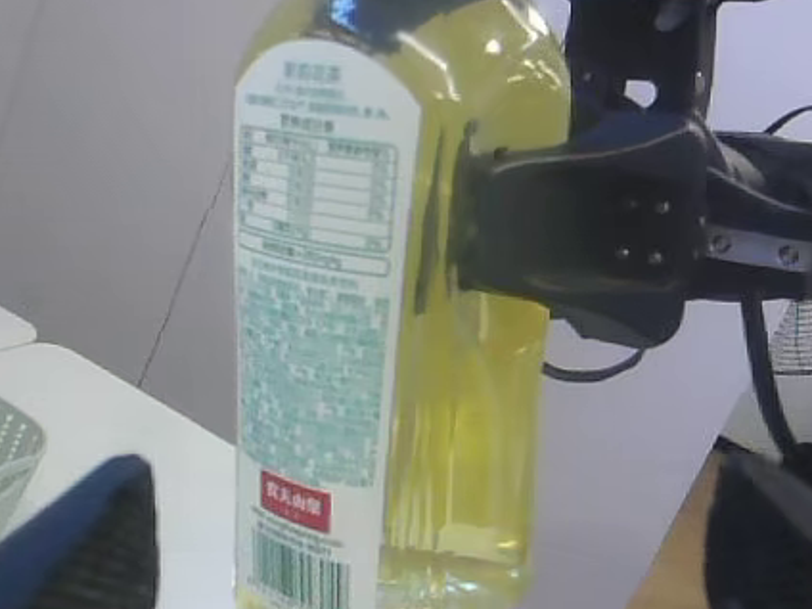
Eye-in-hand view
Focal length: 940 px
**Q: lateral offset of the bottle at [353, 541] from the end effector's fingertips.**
left 1.1 cm

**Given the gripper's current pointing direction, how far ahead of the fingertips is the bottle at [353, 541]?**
1.3 cm

